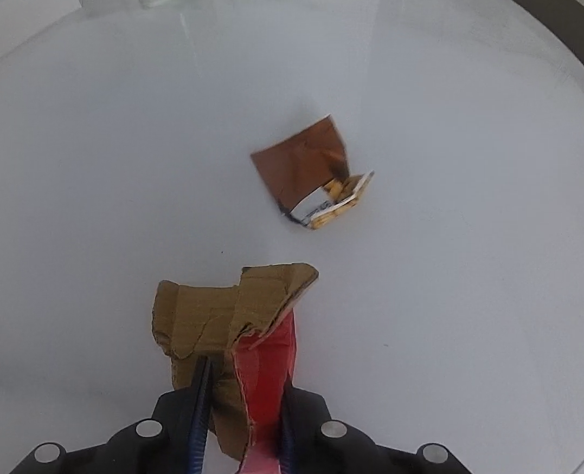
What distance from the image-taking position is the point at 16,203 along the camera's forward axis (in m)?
0.188

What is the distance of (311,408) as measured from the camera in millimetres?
82

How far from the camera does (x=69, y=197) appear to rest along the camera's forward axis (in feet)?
0.612

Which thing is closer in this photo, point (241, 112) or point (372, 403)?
point (372, 403)

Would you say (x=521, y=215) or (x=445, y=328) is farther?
(x=521, y=215)

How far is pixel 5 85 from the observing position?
0.858 ft

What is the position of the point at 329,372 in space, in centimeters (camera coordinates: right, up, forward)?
(1.9, -6.2, 14.6)

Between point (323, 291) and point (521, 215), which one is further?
point (521, 215)

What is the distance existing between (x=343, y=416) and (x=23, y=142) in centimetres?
31.6

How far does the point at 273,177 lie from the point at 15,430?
220 mm

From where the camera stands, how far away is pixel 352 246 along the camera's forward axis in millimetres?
171

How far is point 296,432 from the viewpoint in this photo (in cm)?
7.2

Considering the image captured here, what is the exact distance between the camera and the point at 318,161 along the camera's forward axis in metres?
0.173

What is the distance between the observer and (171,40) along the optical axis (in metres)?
0.253

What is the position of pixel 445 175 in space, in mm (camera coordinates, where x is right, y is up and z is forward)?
(95, 40, 190)

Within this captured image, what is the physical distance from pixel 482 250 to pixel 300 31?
22.2cm

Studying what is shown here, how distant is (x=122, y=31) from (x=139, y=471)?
37.6cm

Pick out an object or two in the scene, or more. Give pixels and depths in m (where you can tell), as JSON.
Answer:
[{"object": "white card", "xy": [15, 24]}, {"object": "small opened packet", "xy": [310, 176], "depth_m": 0.170}]
